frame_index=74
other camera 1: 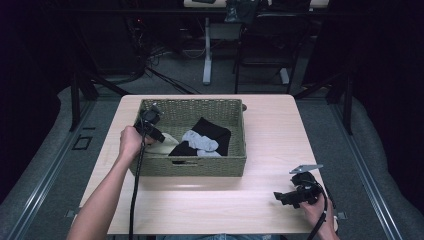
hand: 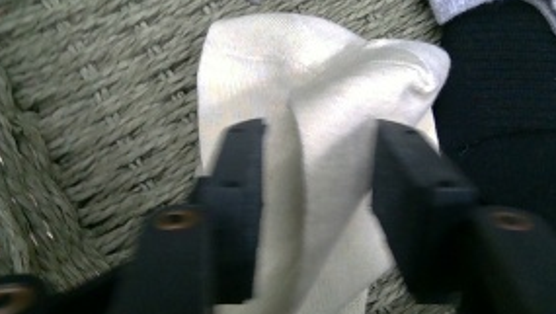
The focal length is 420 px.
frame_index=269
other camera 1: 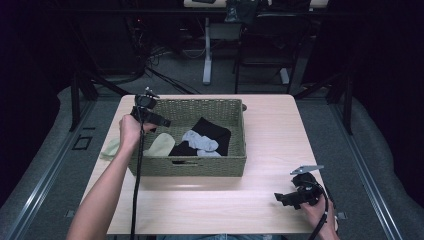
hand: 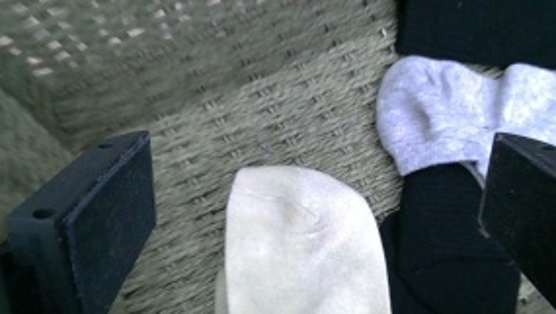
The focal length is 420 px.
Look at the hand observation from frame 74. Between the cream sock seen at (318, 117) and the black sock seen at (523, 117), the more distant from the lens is the black sock.
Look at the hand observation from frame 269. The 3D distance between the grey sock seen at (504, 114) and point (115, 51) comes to 20.3 centimetres.
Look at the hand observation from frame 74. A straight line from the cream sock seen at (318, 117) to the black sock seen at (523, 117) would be 8.9 centimetres long.
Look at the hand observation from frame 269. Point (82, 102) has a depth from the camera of 22.7 centimetres.
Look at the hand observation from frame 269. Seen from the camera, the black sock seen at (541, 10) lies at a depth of 24.0 centimetres.
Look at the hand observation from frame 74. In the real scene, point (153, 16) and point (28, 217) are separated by 8.4 centimetres, point to point.
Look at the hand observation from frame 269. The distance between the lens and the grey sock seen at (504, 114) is 21.6 centimetres.
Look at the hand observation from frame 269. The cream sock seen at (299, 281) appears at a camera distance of 18.9 centimetres.
